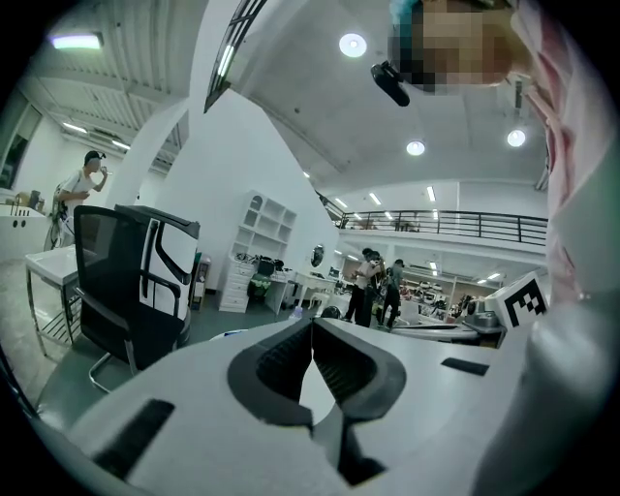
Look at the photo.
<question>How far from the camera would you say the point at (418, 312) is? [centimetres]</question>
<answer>Close to 220.5cm.</answer>
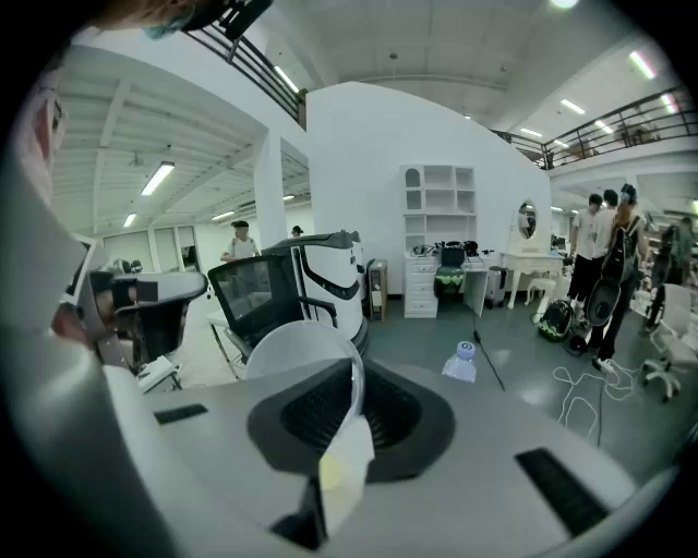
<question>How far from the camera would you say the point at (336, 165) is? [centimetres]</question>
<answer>Close to 207.0cm.</answer>
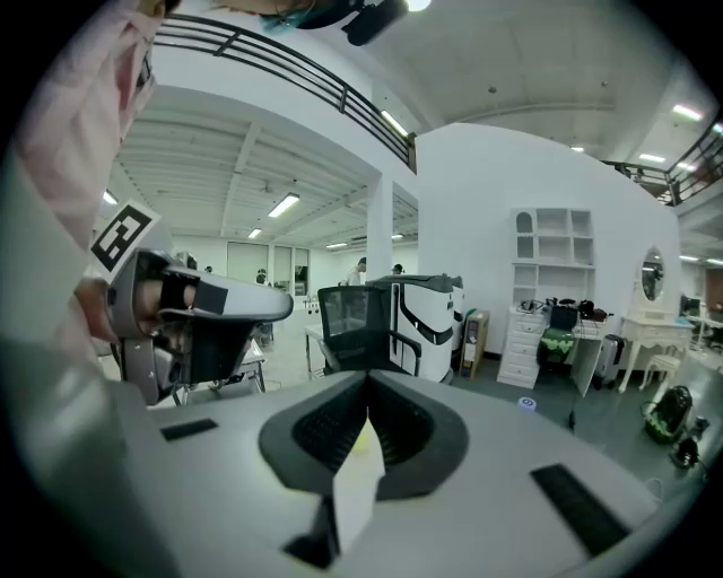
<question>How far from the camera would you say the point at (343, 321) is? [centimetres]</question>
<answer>Close to 111.1cm.</answer>
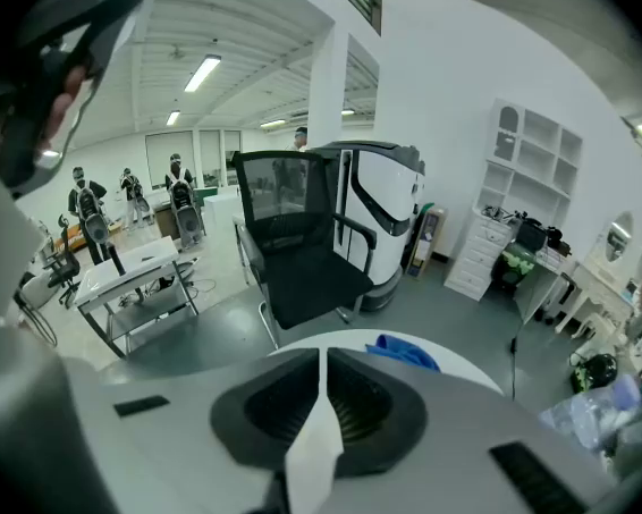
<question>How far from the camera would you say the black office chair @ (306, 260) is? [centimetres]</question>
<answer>Close to 89.4cm.</answer>
